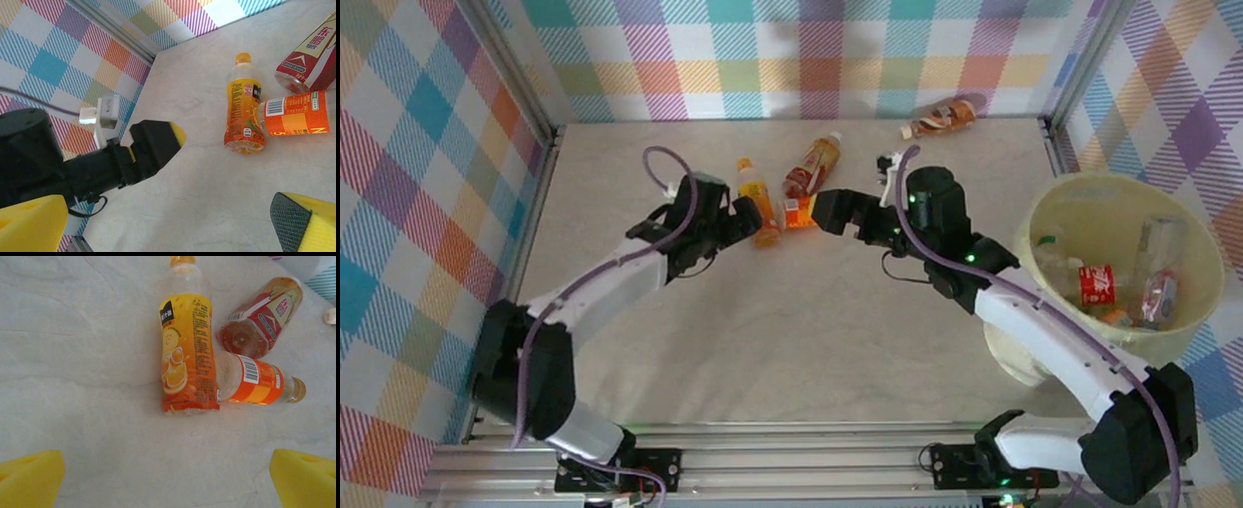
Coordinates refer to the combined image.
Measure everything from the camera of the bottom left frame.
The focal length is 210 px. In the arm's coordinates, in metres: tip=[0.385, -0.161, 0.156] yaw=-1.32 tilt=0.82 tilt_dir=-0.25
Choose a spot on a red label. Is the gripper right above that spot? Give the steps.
Red label: pixel (262, 316)
Where the gripper would land: (105, 446)
Error right in the picture ≈ 0.162 m
Error up in the picture ≈ 0.149 m
Picture right, in the arm's axes = (cos(yaw), sin(yaw)) = (cos(-1.32), sin(-1.32)) = (0.248, -0.969)
Picture up, in the arm's axes = (-sin(yaw), cos(yaw)) = (0.969, 0.248)
Move = error right * picture right + error up * picture up = 0.162 * (0.248, -0.969) + 0.149 * (0.969, 0.248) = (0.185, -0.120) m
Goal = tip + move = (0.385, -0.161) + (0.185, -0.120) = (0.570, -0.281) m
Length of the move = sqrt(0.185^2 + (-0.120)^2) = 0.221 m
Lined up (within 0.02 m)? 0.221 >= 0.02, so no
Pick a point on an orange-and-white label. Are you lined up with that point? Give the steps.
Orange-and-white label: pixel (257, 382)
Where the gripper would land: (105, 446)
Error right in the picture ≈ 0.151 m
Error up in the picture ≈ 0.068 m
Picture right, in the arm's axes = (cos(yaw), sin(yaw)) = (cos(-1.32), sin(-1.32)) = (0.248, -0.969)
Picture up, in the arm's axes = (-sin(yaw), cos(yaw)) = (0.969, 0.248)
Move = error right * picture right + error up * picture up = 0.151 * (0.248, -0.969) + 0.068 * (0.969, 0.248) = (0.103, -0.129) m
Goal = tip + move = (0.385, -0.161) + (0.103, -0.129) = (0.488, -0.290) m
Length of the move = sqrt(0.103^2 + (-0.129)^2) = 0.165 m
Lined up (within 0.02 m)? 0.165 >= 0.02, so no
